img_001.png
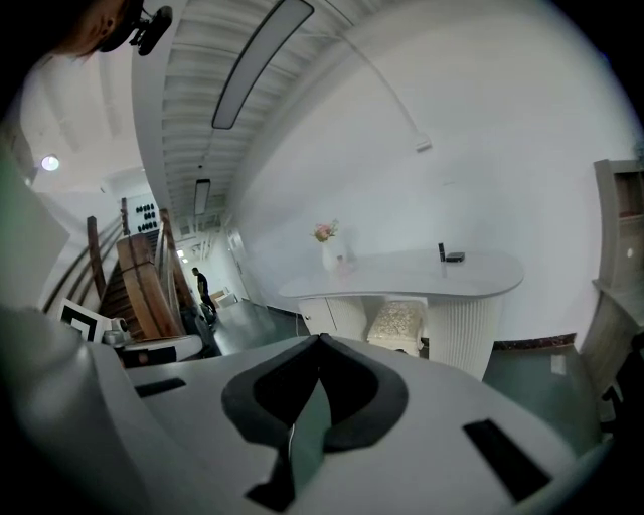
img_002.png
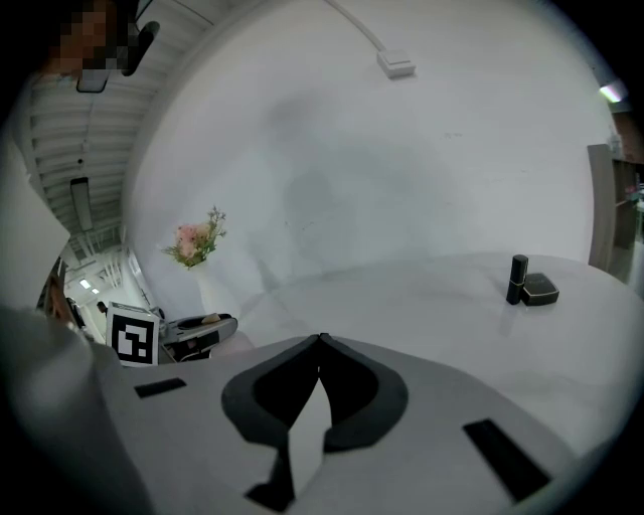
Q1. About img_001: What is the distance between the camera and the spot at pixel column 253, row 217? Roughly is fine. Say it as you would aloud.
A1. Two hundred eleven centimetres.

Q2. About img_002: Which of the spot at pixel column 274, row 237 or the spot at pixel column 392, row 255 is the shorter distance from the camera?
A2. The spot at pixel column 392, row 255.

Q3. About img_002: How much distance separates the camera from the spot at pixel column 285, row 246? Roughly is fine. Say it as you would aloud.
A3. Fifty-three centimetres.

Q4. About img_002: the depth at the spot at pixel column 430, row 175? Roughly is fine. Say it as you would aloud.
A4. Thirty-three centimetres.

